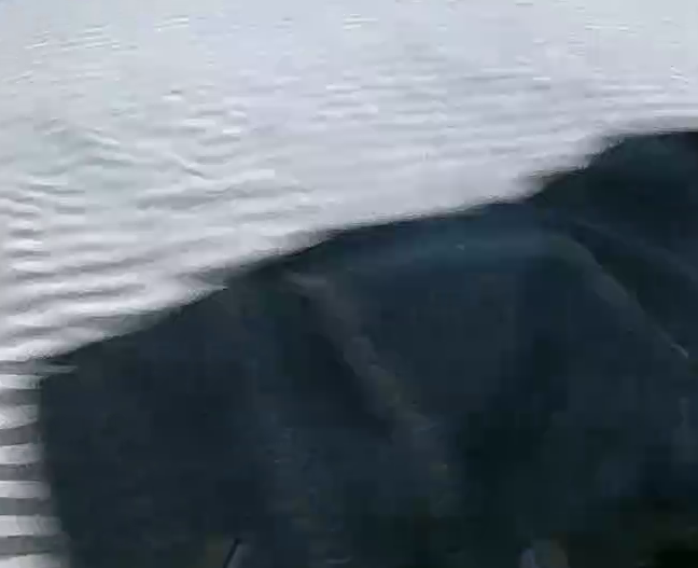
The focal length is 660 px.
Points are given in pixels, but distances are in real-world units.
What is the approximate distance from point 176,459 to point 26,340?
0.112 metres

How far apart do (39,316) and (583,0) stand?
616 mm

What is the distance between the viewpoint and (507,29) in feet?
1.825

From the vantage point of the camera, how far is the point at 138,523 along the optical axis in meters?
0.222

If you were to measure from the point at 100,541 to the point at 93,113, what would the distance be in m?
0.316

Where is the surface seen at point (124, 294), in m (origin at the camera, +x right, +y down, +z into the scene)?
(-0.110, 0.003, 0.313)

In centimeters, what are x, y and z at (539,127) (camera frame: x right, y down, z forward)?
(12.8, -11.0, 43.4)

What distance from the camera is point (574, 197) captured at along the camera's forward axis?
0.352 m

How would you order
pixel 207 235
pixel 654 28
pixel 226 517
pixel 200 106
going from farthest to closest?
pixel 654 28 → pixel 200 106 → pixel 207 235 → pixel 226 517

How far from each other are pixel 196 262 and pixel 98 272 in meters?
0.052

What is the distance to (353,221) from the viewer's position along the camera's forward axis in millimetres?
353

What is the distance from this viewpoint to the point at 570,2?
63.0cm

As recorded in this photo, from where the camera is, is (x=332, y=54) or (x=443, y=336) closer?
(x=443, y=336)

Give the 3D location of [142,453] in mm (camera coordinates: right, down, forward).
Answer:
(-80, 63, 242)

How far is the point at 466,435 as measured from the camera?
23.4cm

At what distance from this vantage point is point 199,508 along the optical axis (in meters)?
0.221

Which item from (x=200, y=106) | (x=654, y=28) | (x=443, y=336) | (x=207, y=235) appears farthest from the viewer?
(x=654, y=28)

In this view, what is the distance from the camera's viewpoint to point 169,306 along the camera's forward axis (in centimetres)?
30.6

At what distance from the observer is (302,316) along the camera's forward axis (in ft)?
0.906

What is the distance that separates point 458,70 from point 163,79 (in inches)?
8.68

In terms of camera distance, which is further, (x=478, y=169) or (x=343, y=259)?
(x=478, y=169)

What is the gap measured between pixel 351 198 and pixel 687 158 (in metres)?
0.213

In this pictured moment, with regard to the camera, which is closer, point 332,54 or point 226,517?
point 226,517
